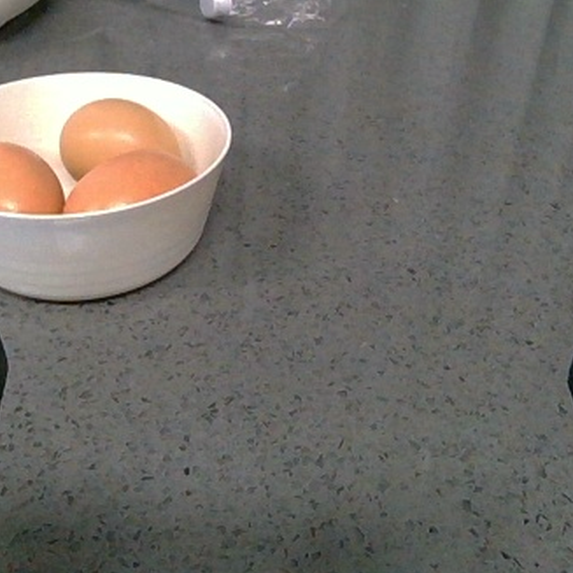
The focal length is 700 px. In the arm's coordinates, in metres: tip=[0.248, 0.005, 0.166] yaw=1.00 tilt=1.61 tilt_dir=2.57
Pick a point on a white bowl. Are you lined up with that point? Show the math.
White bowl: at (99, 253)
Where the gripper would land, going straight down: below the picture
Gap right in the picture ~ -0.048 m
Gap up in the picture ~ 0.115 m
Picture right, in the arm's axes = (cos(yaw), sin(yaw)) = (cos(1.00), sin(1.00)) = (0.540, 0.841)
Picture up, in the arm's axes = (-sin(yaw), cos(yaw)) = (-0.841, 0.540)
Move = gap right * picture right + gap up * picture up = -0.048 * (0.540, 0.841) + 0.115 * (-0.841, 0.540) = (-0.123, 0.022) m
New position = tip + move = (0.248, 0.005) + (-0.123, 0.022) = (0.125, 0.027) m
Distance to move = sqrt((-0.123)**2 + 0.022**2) = 0.125 m
Lined up (within 0.02 m)? 0.125 >= 0.02, so no
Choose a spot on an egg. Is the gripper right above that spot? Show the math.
Egg: at (0, 174)
Where the gripper would land, going straight down: below the picture
Gap right in the picture ~ -0.087 m
Gap up in the picture ~ 0.144 m
Picture right, in the arm's axes = (cos(yaw), sin(yaw)) = (cos(1.00), sin(1.00)) = (0.540, 0.841)
Picture up, in the arm's axes = (-sin(yaw), cos(yaw)) = (-0.841, 0.540)
Move = gap right * picture right + gap up * picture up = -0.087 * (0.540, 0.841) + 0.144 * (-0.841, 0.540) = (-0.168, 0.005) m
New position = tip + move = (0.248, 0.005) + (-0.168, 0.005) = (0.080, 0.010) m
Distance to move = sqrt((-0.168)**2 + 0.005**2) = 0.168 m
Lined up (within 0.02 m)? 0.168 >= 0.02, so no
